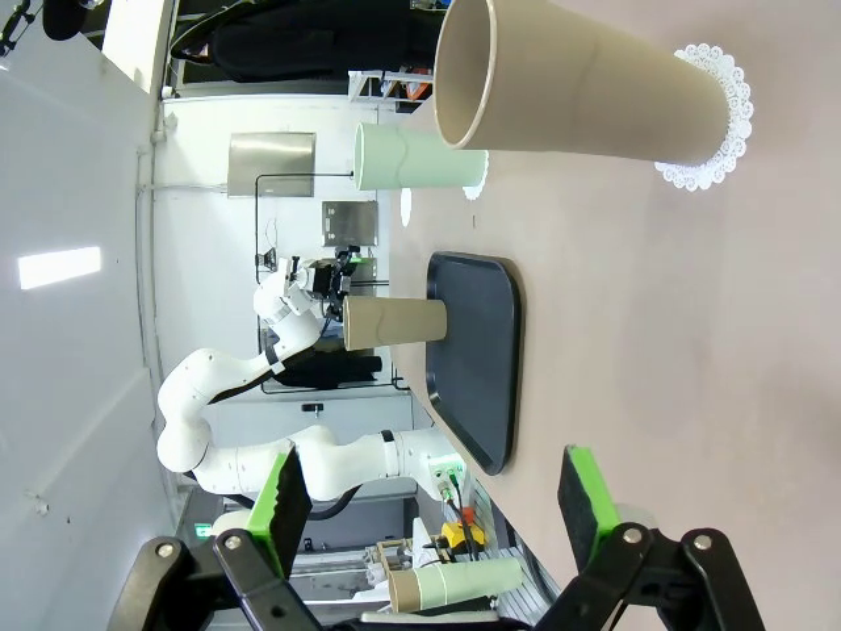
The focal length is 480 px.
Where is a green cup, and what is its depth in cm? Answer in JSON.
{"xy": [396, 157], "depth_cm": 54.1}
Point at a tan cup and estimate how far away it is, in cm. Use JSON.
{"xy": [532, 78], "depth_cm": 17.7}
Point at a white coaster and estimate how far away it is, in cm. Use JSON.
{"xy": [707, 58], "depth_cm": 22.3}
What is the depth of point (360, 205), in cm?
425.3
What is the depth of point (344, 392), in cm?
449.2
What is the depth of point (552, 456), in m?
0.445
